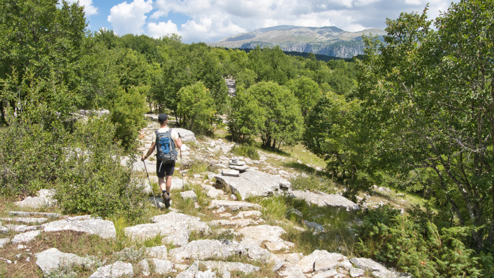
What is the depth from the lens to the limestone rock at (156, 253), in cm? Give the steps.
Edges: (146, 252), (167, 252)
True size parallel to the image plane ≈ 37.5 cm
Size in pixels = 167 − 146 = 21 px
Focal length ≈ 250 px
Depth = focal length × true size / size in pixels = 250 × 37.5 / 21 = 446.4 cm
